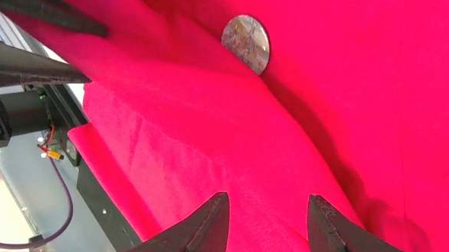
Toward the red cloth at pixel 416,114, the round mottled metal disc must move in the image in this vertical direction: down.
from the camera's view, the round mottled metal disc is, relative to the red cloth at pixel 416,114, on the left.
